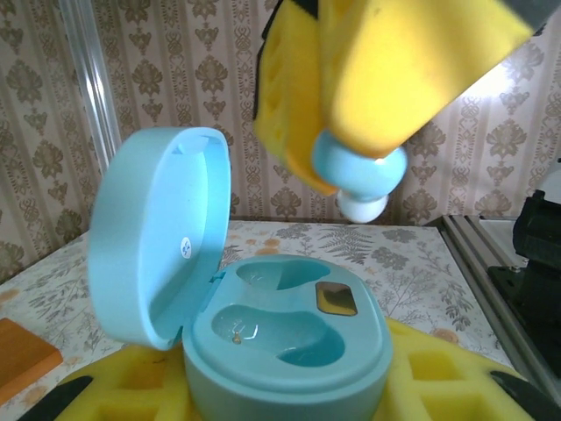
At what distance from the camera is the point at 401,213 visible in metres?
0.720

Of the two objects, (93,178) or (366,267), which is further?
(93,178)

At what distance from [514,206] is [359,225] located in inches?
12.28

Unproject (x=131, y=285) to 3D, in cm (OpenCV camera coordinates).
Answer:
(-2.2, 1.1, 5.0)

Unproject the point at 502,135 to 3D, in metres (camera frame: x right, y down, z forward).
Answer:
(0.409, -0.141, 0.630)

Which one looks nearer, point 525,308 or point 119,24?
point 525,308

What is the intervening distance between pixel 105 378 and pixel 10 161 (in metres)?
0.663

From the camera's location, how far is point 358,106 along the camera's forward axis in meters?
0.063

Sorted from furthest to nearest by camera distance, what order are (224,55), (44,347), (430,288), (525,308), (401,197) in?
(401,197) → (224,55) → (430,288) → (525,308) → (44,347)

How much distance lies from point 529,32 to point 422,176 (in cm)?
66.4

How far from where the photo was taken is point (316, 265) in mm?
92

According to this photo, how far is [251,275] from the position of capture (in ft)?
0.296

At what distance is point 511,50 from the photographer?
0.062 metres

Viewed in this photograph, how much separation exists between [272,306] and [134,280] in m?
0.031

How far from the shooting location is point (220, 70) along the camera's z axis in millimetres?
675

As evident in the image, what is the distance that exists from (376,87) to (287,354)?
52mm

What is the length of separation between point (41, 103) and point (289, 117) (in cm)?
71.3

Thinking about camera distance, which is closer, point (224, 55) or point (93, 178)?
point (224, 55)

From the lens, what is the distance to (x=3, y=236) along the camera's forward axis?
552 mm

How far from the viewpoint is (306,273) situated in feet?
0.304

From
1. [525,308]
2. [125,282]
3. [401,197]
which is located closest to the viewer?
[125,282]

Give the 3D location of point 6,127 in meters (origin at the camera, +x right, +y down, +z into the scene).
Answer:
(-0.453, -0.137, 0.553)

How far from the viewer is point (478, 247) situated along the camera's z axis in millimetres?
573
